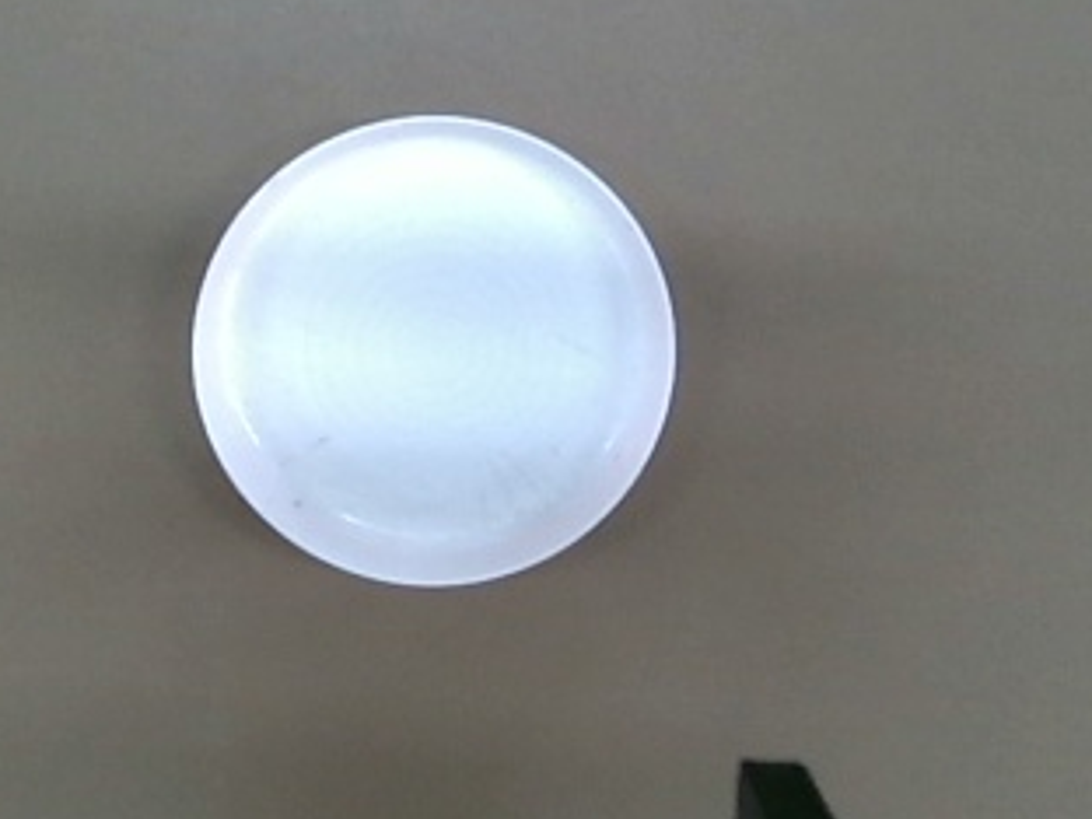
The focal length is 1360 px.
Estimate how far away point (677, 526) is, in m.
0.551
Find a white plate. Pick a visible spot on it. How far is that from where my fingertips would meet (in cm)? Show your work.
Where the fingertips would meet: pixel (349, 792), depth ~ 16.4 cm
White plate: pixel (435, 348), depth ~ 53.1 cm
Forward = object depth - fingertip depth = 53.1 - 16.4 = 36.7 cm
Right of the fingertips ~ 0.9 cm
Down from the fingertips ~ -4.1 cm
Straight-line distance = sqrt(forward**2 + right**2 + down**2) = sqrt(36.7**2 + 0.9**2 + (-4.1)**2) = 36.9 cm
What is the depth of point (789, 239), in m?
0.530
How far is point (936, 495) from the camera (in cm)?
55.1
